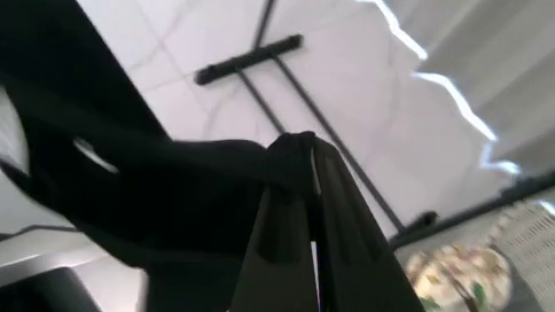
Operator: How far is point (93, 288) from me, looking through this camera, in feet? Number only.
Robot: 2.0
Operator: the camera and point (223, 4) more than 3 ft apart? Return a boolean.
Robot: true
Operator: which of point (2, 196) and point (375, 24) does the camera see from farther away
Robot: point (375, 24)
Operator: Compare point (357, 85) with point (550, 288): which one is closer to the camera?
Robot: point (550, 288)
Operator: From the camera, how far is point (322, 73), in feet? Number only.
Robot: 4.2
